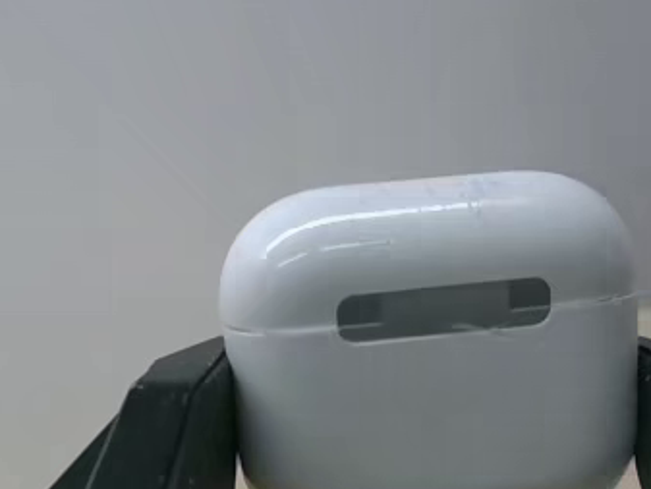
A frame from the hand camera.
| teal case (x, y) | not in this picture |
| white case (x, y) | column 429, row 352 |
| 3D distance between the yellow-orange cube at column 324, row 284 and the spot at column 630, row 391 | not visible |
